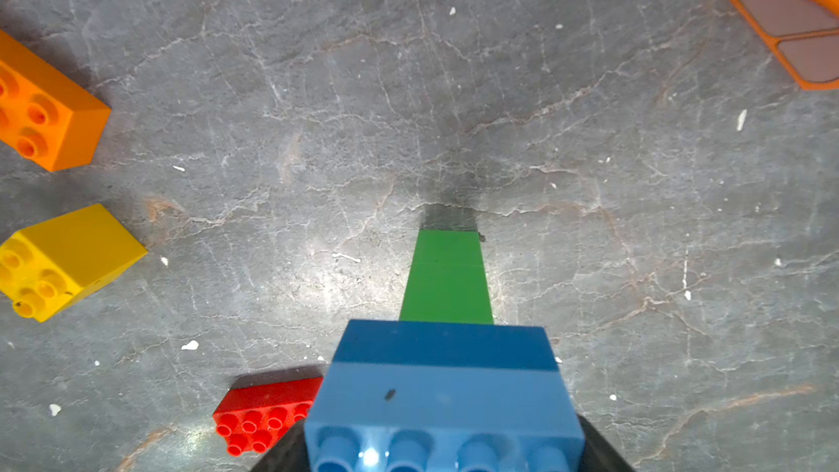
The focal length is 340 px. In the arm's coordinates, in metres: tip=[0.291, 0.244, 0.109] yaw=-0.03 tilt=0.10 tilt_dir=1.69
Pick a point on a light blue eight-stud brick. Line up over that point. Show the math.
Light blue eight-stud brick: pixel (438, 470)
Spot straight below the gripper: (444, 434)
Offset right in the image ≈ -0.001 m
Offset up in the image ≈ 0.006 m, after correcting for the viewing angle (in raw pixels, the point is below the landing spot)
Image right, in the arm's axes = (cos(yaw), sin(yaw)) = (cos(-0.03), sin(-0.03)) = (1.000, -0.030)
Image up, in the arm's axes = (-sin(yaw), cos(yaw)) = (0.030, 1.000)
Move = offset right × image right + offset up × image up = -0.001 × (1.000, -0.030) + 0.006 × (0.030, 1.000) = (-0.001, 0.006) m
Goal = tip + move = (0.291, 0.244) + (-0.001, 0.006) = (0.290, 0.250) m
Distance to move = √((-0.001)² + 0.006²) = 0.006 m
Already lined up (within 0.02 m)? 0.006 < 0.02, so yes
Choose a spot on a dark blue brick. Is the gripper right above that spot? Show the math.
Dark blue brick: pixel (444, 344)
Spot straight below the gripper: (444, 434)
Offset right in the image ≈ -0.001 m
Offset up in the image ≈ 0.019 m
Image right, in the arm's axes = (cos(yaw), sin(yaw)) = (cos(-0.03), sin(-0.03)) = (1.000, -0.030)
Image up, in the arm's axes = (-sin(yaw), cos(yaw)) = (0.030, 1.000)
Move = offset right × image right + offset up × image up = -0.001 × (1.000, -0.030) + 0.019 × (0.030, 1.000) = (0.000, 0.019) m
Goal = tip + move = (0.291, 0.244) + (0.000, 0.019) = (0.291, 0.263) m
Distance to move = √(0.000² + 0.019²) = 0.019 m
Lined up (within 0.02 m)? 0.019 < 0.02, so yes
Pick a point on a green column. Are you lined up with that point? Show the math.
Green column: pixel (447, 278)
Spot straight below the gripper: (444, 434)
Offset right in the image ≈ 0.000 m
Offset up in the image ≈ 0.017 m
Image right, in the arm's axes = (cos(yaw), sin(yaw)) = (cos(-0.03), sin(-0.03)) = (1.000, -0.030)
Image up, in the arm's axes = (-sin(yaw), cos(yaw)) = (0.030, 1.000)
Move = offset right × image right + offset up × image up = 0.000 × (1.000, -0.030) + 0.017 × (0.030, 1.000) = (0.001, 0.017) m
Goal = tip + move = (0.291, 0.244) + (0.001, 0.017) = (0.292, 0.261) m
Distance to move = √(0.001² + 0.017²) = 0.017 m
Lined up (within 0.02 m)? 0.017 < 0.02, so yes
